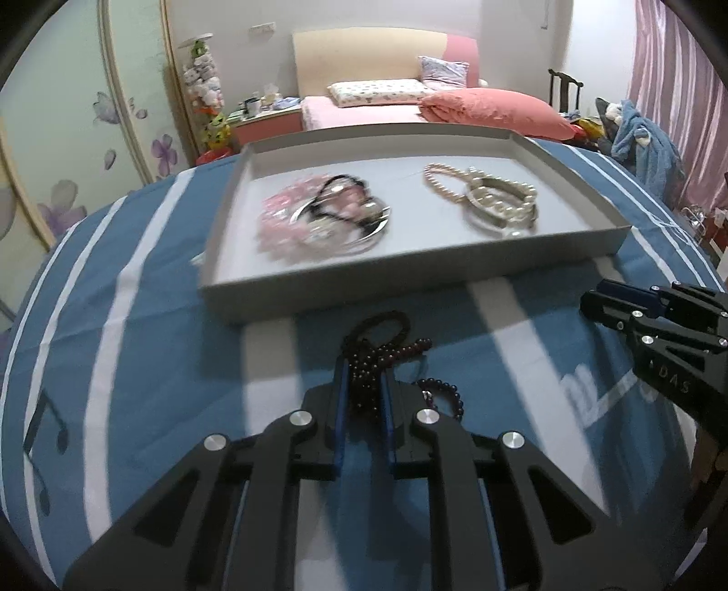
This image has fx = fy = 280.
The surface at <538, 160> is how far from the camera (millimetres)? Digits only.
252
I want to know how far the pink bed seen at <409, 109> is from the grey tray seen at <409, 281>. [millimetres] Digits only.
1666
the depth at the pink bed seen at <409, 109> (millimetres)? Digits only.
1370
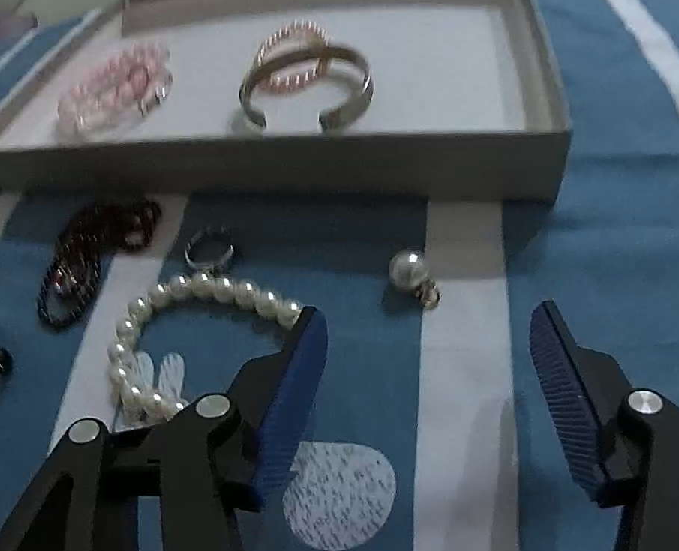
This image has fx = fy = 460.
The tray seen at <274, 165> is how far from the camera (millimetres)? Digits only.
167
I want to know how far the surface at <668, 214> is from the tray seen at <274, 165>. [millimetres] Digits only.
155
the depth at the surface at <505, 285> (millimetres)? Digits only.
147
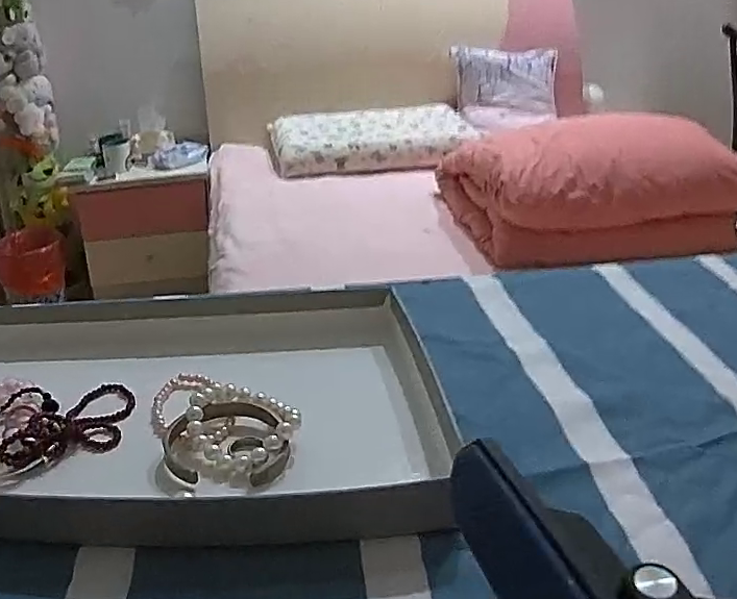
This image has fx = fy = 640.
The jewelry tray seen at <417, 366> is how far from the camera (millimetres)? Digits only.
389
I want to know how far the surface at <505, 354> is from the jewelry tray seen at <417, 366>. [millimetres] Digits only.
81
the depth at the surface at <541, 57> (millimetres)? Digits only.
2277
